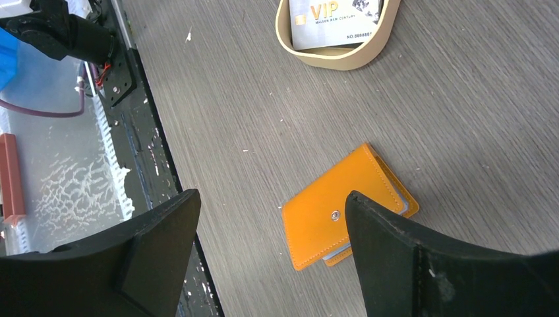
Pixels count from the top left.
Given pixel [350, 174] and pixel [15, 228], the farther one from the lens is pixel [15, 228].
Given pixel [237, 253] and pixel [341, 88], the farther one from the lens is pixel [237, 253].
Given pixel [412, 132] and pixel [84, 198], the farther one from the lens is pixel [84, 198].
The vector from pixel [412, 132] to pixel [15, 228] has a length of 836 millimeters.
From where the picture was taken, pixel [382, 164] is about 247 millimeters away.
